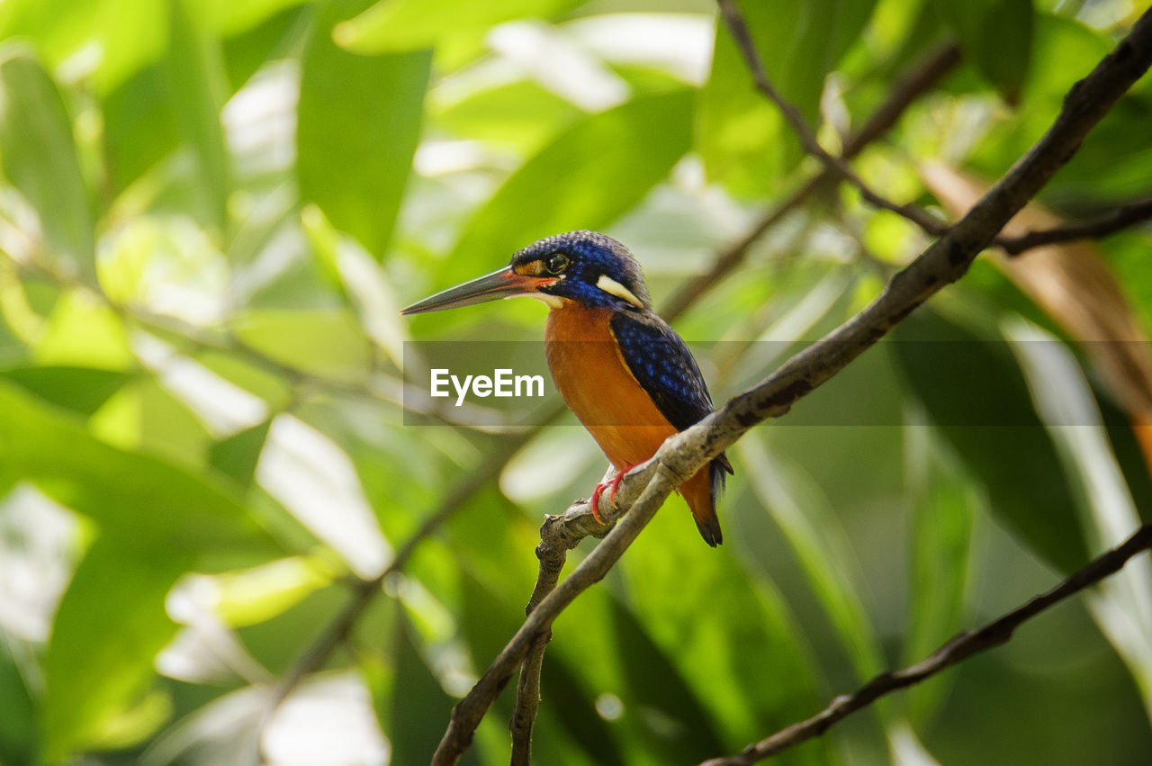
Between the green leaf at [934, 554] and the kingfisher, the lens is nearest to the kingfisher.
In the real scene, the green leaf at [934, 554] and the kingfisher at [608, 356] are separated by 269 mm, point to point.
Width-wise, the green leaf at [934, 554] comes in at 26 mm.
